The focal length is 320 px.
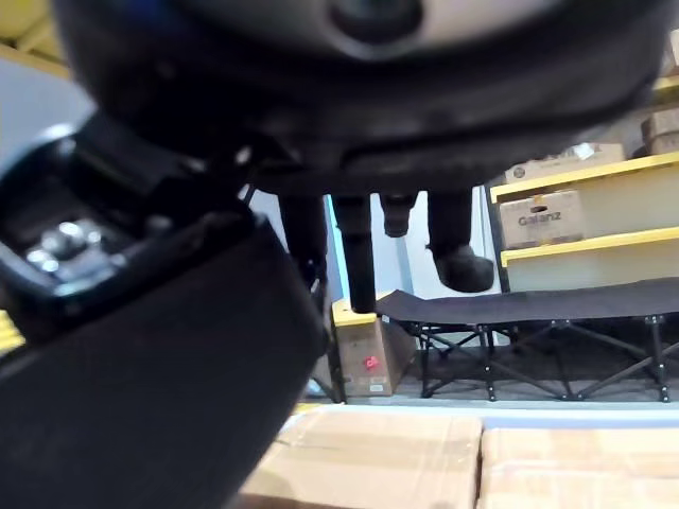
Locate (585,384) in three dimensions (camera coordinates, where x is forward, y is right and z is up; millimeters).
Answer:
(1454, 1085, -562)

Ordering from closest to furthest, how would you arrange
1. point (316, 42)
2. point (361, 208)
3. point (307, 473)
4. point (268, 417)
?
1. point (316, 42)
2. point (268, 417)
3. point (361, 208)
4. point (307, 473)

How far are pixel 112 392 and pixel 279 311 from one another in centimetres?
3.0

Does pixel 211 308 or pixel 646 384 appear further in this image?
pixel 646 384

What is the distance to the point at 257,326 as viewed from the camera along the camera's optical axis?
6.3 cm

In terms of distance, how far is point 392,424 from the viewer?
1.361 feet

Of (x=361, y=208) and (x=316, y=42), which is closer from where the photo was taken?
(x=316, y=42)

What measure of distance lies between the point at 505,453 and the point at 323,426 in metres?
0.22

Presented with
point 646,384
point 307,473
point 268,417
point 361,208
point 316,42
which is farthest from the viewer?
point 646,384

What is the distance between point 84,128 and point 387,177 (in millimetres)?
54

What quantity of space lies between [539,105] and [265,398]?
71mm

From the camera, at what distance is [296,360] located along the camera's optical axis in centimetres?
6.9

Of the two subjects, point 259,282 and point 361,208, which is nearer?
point 259,282

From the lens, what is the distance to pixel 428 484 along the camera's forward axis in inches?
12.28

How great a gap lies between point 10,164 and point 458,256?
124 mm

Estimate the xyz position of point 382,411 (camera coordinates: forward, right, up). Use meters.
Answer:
(0.444, 0.050, -0.210)

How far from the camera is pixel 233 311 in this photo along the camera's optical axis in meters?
0.06

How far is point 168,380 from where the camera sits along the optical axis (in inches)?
2.07

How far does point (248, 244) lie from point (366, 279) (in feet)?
0.30

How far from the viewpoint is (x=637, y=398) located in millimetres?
1315

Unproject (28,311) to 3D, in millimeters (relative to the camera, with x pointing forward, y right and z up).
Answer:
(43, -43, -7)

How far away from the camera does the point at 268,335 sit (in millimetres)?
64

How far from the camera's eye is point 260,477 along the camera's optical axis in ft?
1.17
